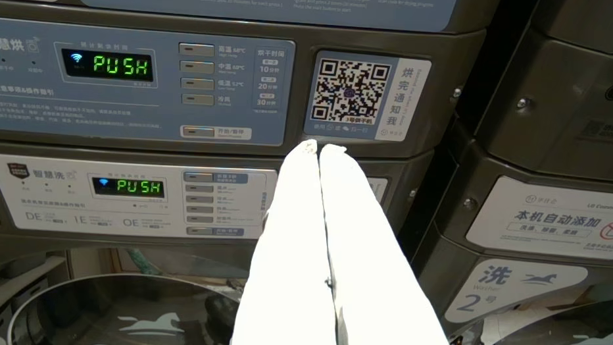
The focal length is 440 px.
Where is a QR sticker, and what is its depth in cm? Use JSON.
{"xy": [349, 79], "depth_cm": 38.0}
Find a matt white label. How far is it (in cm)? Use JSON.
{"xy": [537, 219], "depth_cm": 50.0}
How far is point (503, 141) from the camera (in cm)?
45.3
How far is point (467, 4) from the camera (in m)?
0.343
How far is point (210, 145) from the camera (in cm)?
40.7
